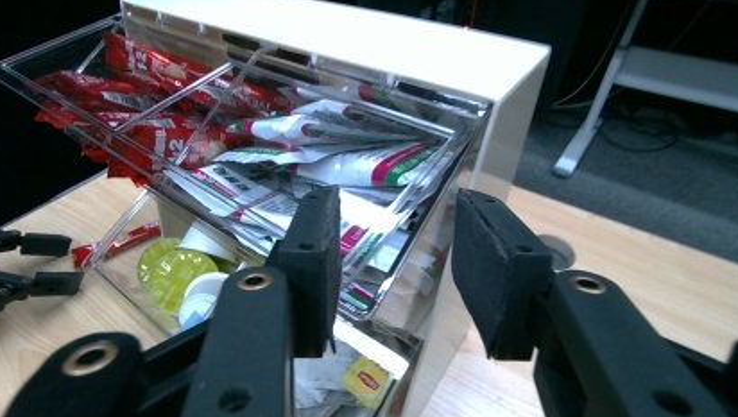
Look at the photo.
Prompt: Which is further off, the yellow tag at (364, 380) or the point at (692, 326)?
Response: The point at (692, 326), by depth.

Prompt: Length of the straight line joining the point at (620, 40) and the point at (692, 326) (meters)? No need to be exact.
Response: Close to 1.48 meters.

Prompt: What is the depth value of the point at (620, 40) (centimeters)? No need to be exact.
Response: Roughly 145 centimeters.

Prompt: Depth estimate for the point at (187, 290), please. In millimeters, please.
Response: Around 300 millimeters.

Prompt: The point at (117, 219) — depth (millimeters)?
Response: About 470 millimeters from the camera.

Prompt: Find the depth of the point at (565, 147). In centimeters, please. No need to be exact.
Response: Estimated at 163 centimeters.

